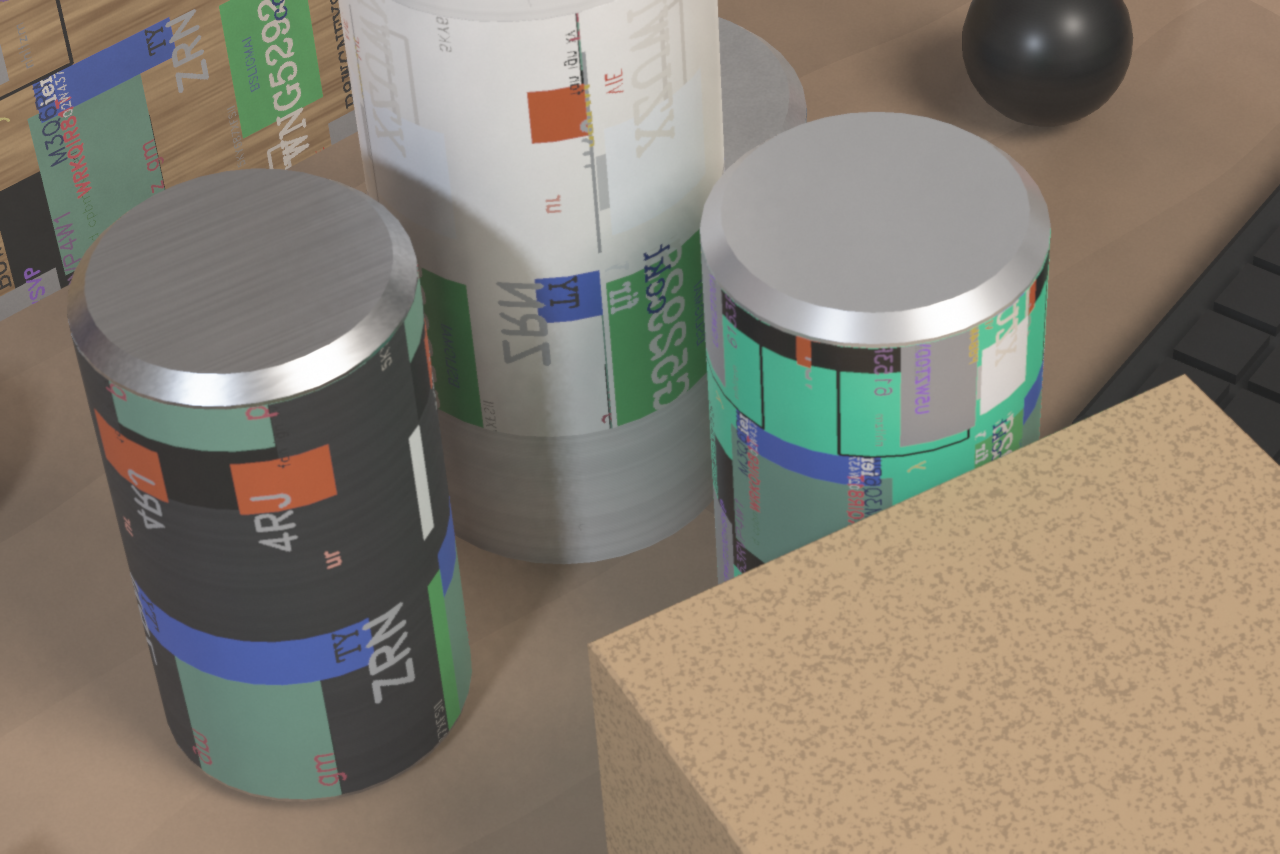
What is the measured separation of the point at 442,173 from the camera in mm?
611

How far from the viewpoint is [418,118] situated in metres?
0.604

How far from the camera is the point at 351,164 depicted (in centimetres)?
78.8

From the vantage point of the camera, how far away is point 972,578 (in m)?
0.557

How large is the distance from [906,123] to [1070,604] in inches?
4.10

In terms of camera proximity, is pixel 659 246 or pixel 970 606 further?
pixel 659 246

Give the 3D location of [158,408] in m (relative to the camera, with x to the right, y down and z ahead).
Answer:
(-0.088, -0.003, 0.559)

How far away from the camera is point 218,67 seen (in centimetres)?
120.1

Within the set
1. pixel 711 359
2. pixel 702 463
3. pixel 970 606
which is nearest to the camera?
pixel 970 606

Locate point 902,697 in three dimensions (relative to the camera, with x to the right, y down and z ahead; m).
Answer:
(0.046, 0.047, 0.538)

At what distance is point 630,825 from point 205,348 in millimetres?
118

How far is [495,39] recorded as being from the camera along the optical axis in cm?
58.3

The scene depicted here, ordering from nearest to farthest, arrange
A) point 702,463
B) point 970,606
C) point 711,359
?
point 970,606 < point 711,359 < point 702,463

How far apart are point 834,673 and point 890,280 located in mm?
74

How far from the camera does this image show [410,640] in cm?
61.6

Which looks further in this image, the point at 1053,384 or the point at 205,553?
the point at 1053,384

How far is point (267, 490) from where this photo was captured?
57.1cm

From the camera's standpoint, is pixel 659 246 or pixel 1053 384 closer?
pixel 659 246

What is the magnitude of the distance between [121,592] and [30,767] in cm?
5.1

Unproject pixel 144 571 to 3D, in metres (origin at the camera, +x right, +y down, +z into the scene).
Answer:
(-0.097, 0.028, 0.603)

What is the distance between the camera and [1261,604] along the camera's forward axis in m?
0.549

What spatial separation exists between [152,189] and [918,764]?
0.743m

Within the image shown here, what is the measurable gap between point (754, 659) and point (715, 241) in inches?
3.24
